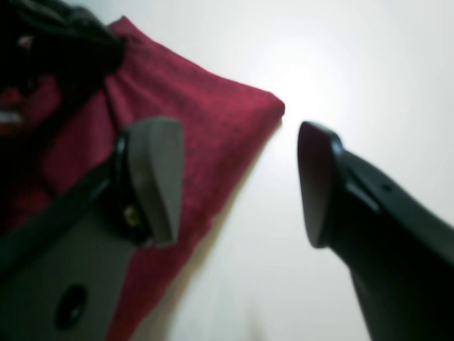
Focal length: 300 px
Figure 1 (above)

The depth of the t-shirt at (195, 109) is 8.8 inches.
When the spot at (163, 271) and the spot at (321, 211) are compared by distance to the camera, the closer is the spot at (321, 211).
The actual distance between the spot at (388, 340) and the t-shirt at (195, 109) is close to 7.3 inches.
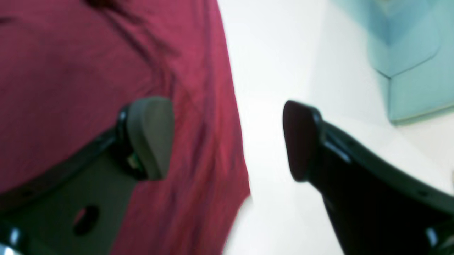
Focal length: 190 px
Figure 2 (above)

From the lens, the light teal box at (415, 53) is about 14.3 inches away.
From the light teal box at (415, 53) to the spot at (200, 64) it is 16.3 inches.
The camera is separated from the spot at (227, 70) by 10.1 inches.
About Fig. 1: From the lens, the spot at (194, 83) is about 9.2 inches away.
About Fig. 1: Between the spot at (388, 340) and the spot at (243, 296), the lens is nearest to the spot at (388, 340).
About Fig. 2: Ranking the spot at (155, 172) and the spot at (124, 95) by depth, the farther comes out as the spot at (124, 95).
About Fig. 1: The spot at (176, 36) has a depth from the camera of 10.0 inches.
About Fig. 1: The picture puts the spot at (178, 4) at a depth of 10.5 inches.
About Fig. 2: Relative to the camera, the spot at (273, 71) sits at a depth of 11.3 inches.
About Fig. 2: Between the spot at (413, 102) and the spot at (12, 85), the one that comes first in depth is the spot at (12, 85).
